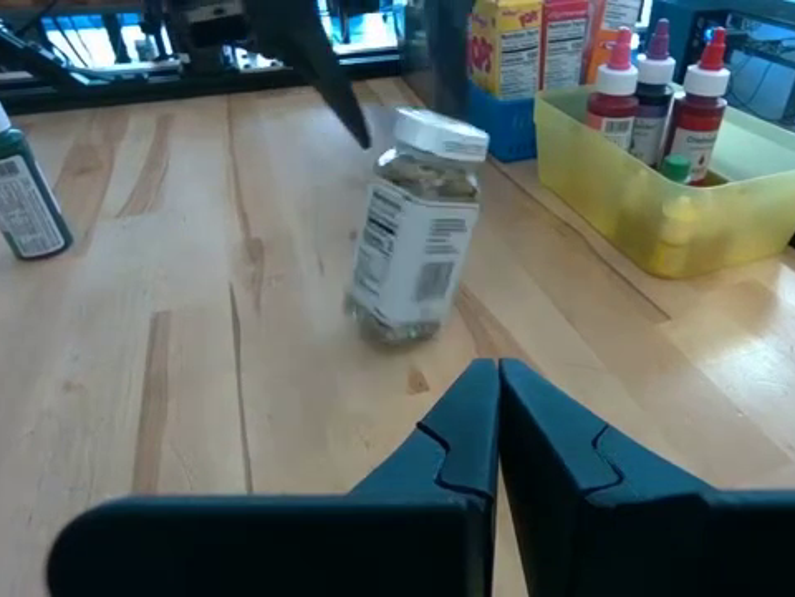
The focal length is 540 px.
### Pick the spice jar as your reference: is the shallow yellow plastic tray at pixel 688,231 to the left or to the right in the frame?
Right

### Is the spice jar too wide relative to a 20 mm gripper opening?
Yes

